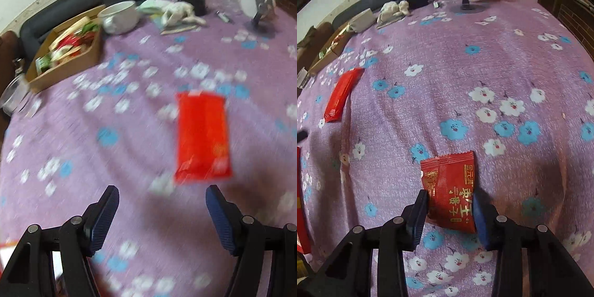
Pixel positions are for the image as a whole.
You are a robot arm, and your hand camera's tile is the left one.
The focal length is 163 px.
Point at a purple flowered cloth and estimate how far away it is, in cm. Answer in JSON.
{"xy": [144, 144], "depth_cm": 19.1}
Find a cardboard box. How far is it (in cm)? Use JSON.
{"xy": [65, 65], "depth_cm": 24.3}
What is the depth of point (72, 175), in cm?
18.9
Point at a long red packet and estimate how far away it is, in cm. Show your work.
Position in the image: (202, 136)
Edges: (177, 137), (228, 133)
Apparent span = √((228 − 177)² + (137 − 133)²) = 51 px
Real span ≈ 5.7 cm
Depth = focal length × real span ÷ apparent span = 163 × 5.7 ÷ 51 = 18.2 cm
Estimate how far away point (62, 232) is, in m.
0.06
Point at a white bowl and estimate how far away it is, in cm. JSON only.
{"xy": [120, 15], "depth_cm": 25.1}
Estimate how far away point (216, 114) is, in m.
0.18
